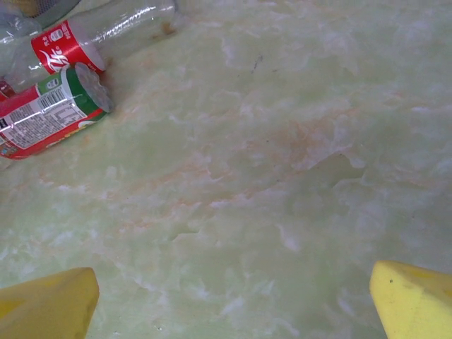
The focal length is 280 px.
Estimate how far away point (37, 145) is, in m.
0.29
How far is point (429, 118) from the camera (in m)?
0.24
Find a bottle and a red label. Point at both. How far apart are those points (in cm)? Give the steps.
Bottle: at (107, 32), depth ~ 30.5 cm
Red label: at (57, 49), depth ~ 28.9 cm
Offset in the image plane ~ 5.3 cm
Depth offset = 30.5 - 28.9 = 1.6 cm
Distance = sqrt(offset in the image plane**2 + depth offset**2) = sqrt(5.3**2 + 1.6**2) = 5.5 cm
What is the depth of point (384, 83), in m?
0.26
